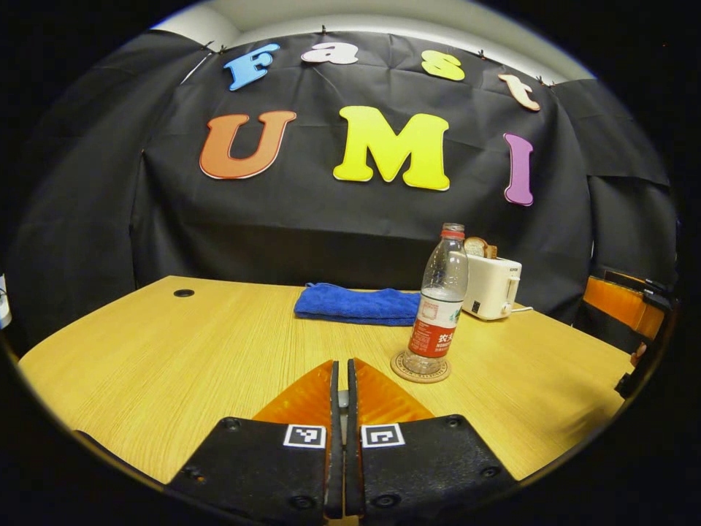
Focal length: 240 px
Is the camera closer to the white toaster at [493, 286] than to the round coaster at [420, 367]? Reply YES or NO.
NO
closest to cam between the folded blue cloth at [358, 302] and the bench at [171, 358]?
the bench
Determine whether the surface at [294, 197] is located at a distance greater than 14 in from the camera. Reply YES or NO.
YES
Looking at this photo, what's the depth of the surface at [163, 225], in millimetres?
567 mm
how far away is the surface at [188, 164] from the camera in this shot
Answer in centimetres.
54 cm
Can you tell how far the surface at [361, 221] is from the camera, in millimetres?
604 mm
